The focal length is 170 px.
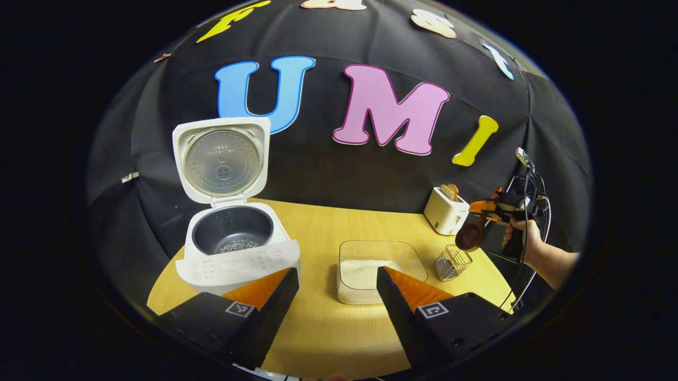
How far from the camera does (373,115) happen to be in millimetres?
454

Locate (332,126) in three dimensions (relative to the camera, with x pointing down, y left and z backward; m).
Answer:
(-0.243, 0.017, -0.481)

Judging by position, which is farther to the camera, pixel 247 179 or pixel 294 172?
pixel 294 172

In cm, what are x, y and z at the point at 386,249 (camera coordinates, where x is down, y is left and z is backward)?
(16.5, -13.1, -42.6)

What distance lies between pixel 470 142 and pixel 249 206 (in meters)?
0.826

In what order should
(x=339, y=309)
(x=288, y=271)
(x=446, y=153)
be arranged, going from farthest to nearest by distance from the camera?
(x=446, y=153) > (x=339, y=309) > (x=288, y=271)

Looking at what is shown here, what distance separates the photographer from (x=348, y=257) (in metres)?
0.437

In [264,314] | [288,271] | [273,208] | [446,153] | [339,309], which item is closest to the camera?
[264,314]

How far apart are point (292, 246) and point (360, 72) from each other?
1.714 feet

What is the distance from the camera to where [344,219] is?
0.683 metres

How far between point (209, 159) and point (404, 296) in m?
0.448

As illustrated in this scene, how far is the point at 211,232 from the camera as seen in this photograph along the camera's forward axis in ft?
1.147

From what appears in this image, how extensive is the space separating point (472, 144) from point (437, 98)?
0.281 meters

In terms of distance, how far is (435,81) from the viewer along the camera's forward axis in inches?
13.93

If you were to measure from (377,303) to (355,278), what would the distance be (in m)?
0.101

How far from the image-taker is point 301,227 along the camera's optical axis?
597mm

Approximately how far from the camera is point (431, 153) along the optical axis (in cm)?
54.8

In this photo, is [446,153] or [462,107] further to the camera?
[446,153]

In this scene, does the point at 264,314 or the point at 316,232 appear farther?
the point at 316,232

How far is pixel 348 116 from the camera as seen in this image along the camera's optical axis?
0.458 metres

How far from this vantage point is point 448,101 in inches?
15.69

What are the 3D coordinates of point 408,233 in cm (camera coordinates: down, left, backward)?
(17.5, -29.0, -64.7)

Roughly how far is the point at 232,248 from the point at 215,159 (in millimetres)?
273
